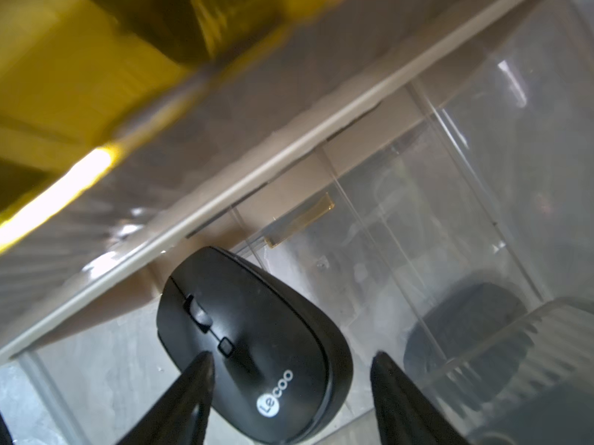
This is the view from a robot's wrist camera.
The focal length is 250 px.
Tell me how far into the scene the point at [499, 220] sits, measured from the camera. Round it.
Its depth is about 8 inches.
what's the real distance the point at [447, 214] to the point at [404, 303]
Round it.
It's about 3 inches.
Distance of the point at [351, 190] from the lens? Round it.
It's 8 inches away.
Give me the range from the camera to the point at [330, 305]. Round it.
The point at [330, 305] sits about 8 inches away.
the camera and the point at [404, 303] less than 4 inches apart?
No.
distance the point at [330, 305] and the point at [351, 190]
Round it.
Just about 4 inches.
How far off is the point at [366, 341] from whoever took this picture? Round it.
The camera is 8 inches from the point at [366, 341].
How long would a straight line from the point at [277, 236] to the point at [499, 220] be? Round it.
It comes to 7 inches.
